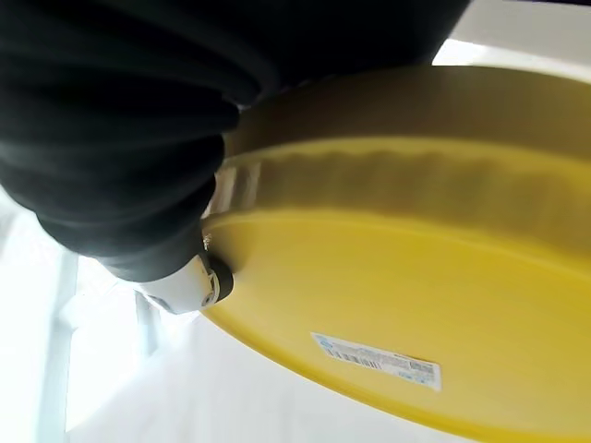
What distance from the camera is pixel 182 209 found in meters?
0.069

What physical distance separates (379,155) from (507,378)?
0.118 m

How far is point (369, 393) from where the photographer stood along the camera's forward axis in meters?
0.214

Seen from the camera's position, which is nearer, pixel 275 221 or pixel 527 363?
pixel 275 221

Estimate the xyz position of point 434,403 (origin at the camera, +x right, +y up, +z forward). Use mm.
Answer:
(95, -104, 181)

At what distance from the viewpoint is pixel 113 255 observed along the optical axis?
0.236 feet

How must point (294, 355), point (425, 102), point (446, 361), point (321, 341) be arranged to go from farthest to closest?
point (294, 355) > point (321, 341) > point (446, 361) > point (425, 102)

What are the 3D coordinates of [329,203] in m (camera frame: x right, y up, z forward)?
(0.011, 0.007, 0.064)

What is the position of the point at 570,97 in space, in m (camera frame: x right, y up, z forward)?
(0.054, 0.026, 0.053)

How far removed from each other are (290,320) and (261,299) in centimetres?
2.2

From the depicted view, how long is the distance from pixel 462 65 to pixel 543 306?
61mm

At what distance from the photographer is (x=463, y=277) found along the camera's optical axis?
0.251 ft

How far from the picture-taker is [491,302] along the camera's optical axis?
80 mm

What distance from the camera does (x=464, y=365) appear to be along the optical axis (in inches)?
4.80

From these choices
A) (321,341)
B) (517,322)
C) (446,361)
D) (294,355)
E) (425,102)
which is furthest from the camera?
(294,355)

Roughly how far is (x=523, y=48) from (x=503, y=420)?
22.6 cm

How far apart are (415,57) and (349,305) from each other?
0.268 feet

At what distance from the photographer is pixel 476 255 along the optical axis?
70 millimetres

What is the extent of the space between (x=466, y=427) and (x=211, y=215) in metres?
0.210

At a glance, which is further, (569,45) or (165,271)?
(569,45)

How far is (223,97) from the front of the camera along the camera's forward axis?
5.7 centimetres

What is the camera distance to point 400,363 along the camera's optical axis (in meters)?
0.144

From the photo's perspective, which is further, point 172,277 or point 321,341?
point 321,341
